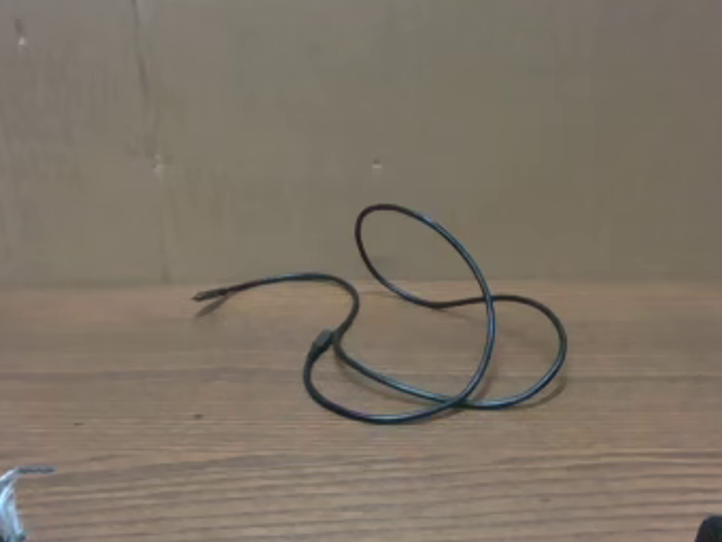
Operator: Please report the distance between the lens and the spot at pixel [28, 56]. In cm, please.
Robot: 57.3 cm
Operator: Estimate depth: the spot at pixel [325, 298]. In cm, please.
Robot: 59.9 cm
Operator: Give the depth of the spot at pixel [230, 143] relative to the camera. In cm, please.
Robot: 59.6 cm
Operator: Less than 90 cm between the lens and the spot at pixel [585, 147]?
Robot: Yes
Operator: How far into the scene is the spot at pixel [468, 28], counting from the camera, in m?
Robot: 0.554 m
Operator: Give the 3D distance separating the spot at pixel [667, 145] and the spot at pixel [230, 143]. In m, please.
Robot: 0.370 m
